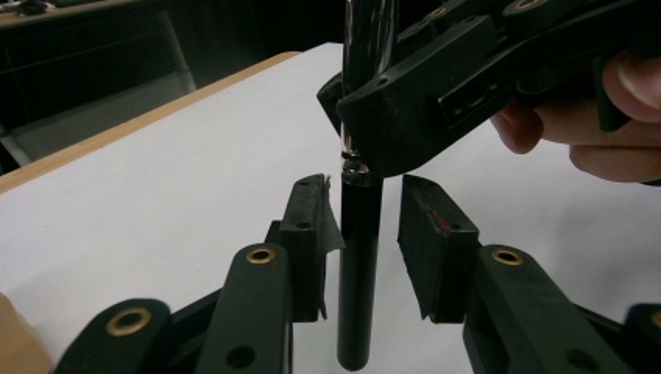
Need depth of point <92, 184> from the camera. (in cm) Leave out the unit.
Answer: 30.2
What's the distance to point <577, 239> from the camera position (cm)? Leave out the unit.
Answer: 19.7
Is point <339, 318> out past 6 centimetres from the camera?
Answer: Yes.
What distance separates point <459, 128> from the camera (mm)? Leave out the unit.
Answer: 89
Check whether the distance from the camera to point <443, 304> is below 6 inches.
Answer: Yes.
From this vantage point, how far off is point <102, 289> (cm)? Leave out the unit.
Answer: 20.4
